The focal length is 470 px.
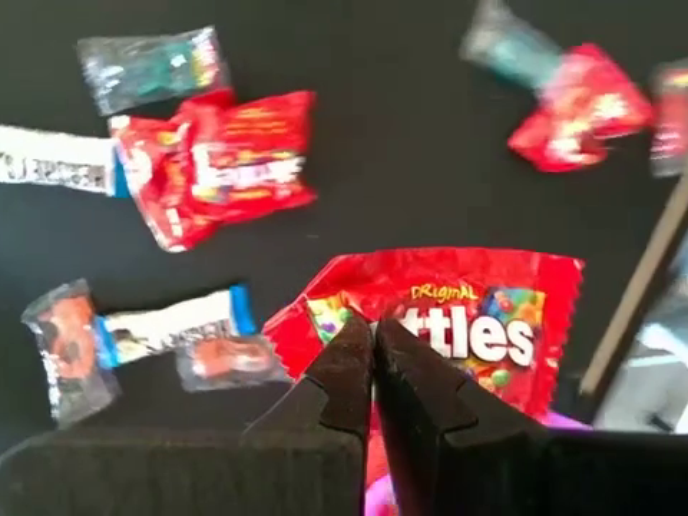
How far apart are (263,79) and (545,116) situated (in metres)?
0.18

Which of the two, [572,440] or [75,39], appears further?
[75,39]

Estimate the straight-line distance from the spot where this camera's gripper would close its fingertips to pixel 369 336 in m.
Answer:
0.02

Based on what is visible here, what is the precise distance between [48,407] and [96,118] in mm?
179

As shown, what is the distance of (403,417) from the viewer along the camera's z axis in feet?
0.25

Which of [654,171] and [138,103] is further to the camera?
[654,171]

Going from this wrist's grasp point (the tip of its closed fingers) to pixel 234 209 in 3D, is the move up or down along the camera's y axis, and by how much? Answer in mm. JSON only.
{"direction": "up", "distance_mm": 48}

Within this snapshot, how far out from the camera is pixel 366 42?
0.28 m

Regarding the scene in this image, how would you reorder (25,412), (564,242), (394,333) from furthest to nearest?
1. (564,242)
2. (25,412)
3. (394,333)

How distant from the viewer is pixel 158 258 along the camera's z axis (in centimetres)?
27.9

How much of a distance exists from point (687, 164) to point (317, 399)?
0.38 metres

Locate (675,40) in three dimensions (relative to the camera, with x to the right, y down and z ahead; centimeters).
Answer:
(22.7, -14.9, 32.1)

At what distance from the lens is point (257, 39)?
26.7 cm

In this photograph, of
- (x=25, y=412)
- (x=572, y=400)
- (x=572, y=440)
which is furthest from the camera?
(x=572, y=400)

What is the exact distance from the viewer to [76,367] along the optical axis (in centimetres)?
26.6

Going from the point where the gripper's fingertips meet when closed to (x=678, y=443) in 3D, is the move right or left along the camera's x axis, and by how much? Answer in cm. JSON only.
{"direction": "right", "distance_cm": 1.9}

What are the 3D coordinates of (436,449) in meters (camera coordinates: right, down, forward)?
(0.012, 0.025, 0.061)

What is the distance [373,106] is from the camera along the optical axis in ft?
0.94

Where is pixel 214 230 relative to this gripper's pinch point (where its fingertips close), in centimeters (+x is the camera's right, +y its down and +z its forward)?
(-8.6, -3.7, 17.0)

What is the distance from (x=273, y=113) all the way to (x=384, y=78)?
0.252 feet

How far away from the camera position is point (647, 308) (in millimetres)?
364

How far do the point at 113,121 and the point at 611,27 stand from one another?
0.32 meters

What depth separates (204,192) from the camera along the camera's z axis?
0.26 m

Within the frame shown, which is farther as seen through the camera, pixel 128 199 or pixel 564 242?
pixel 564 242

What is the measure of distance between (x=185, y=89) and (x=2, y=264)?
5.76 inches

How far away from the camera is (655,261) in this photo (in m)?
0.36

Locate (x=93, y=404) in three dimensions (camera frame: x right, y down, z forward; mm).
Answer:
(-151, 89, 273)
